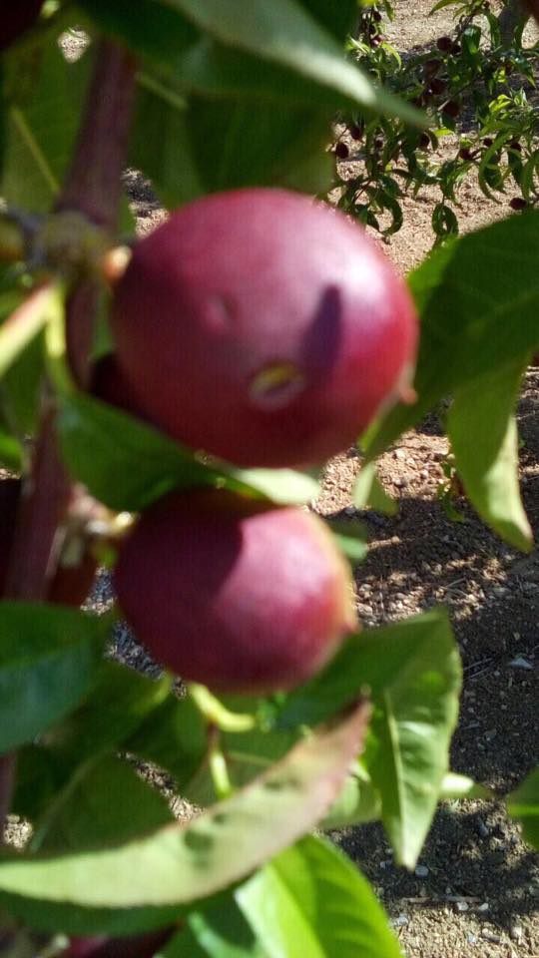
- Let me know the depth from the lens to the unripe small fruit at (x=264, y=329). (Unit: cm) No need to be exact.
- 24 cm
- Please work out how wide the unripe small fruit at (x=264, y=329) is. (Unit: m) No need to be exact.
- 0.04 m
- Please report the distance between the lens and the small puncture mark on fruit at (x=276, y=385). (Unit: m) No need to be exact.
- 0.24 m
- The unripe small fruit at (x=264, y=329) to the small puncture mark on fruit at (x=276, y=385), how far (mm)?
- 8 mm
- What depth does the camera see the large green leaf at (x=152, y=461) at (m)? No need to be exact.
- 0.27 m
